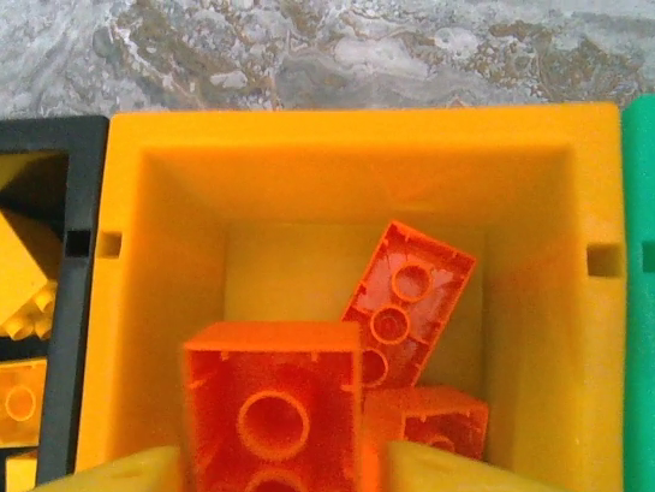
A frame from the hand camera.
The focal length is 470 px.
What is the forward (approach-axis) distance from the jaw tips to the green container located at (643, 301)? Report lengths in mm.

14 millimetres

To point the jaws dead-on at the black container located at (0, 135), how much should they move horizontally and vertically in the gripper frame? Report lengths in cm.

Left: 7.7 centimetres, then up: 5.6 centimetres

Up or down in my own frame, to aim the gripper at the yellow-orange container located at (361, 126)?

Up

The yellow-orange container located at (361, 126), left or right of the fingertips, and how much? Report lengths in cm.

Right: 1.9 centimetres

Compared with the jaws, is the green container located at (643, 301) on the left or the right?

Right

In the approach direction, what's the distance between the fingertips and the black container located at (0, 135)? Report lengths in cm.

6.4 centimetres

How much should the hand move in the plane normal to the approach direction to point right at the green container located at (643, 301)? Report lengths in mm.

Right: 73 millimetres, then up: 29 millimetres

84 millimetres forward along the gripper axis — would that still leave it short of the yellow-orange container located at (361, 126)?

No

